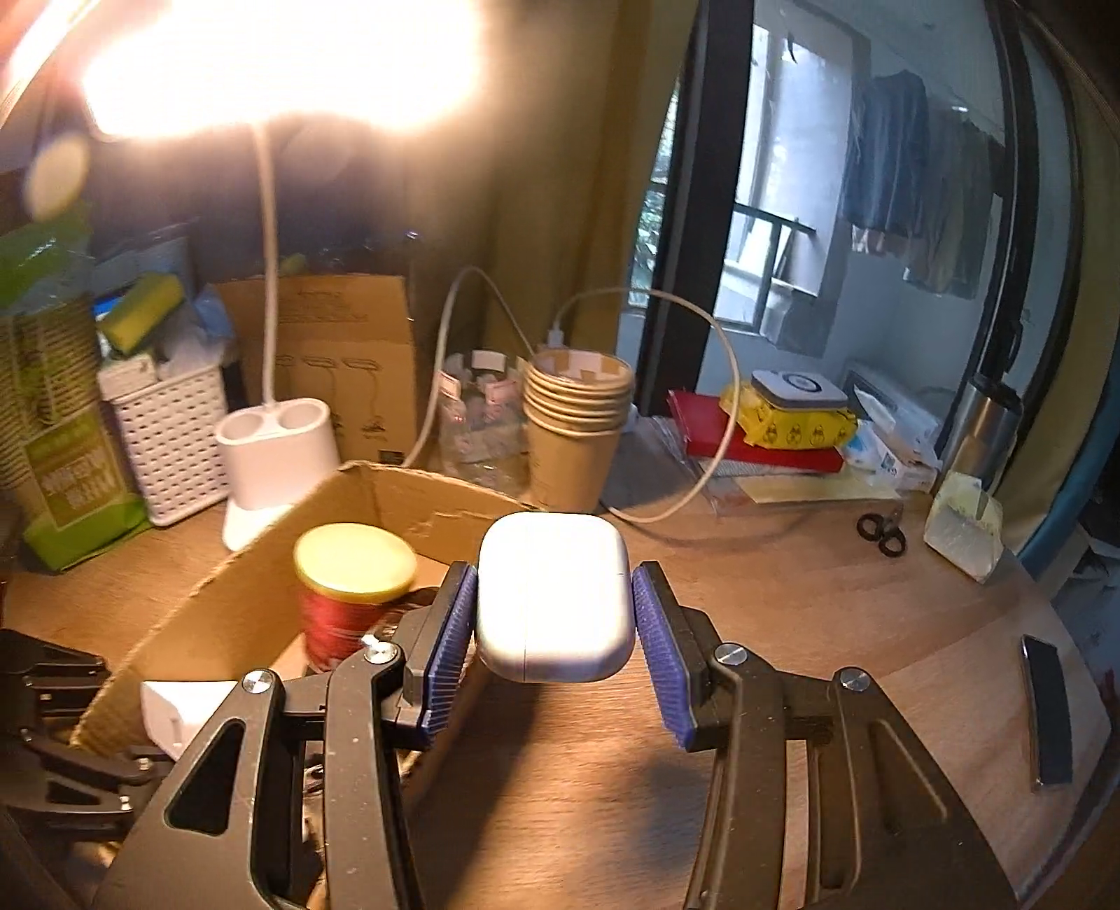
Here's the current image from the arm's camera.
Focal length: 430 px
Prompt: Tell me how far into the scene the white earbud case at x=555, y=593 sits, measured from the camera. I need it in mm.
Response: 109

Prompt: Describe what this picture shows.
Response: A gripper with blue-padded jaws holds a rounded white case over a cluttered wooden desk with a lit lamp, paper cups and a cardboard box, beside a glass door.

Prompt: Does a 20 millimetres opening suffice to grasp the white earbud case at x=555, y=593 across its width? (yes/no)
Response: No.

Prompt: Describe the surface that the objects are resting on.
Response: They are resting on a wood-grain tabletop.

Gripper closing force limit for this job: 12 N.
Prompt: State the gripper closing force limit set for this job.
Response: 12 N

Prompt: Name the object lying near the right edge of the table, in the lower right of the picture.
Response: It is a dark, flat smartphone.

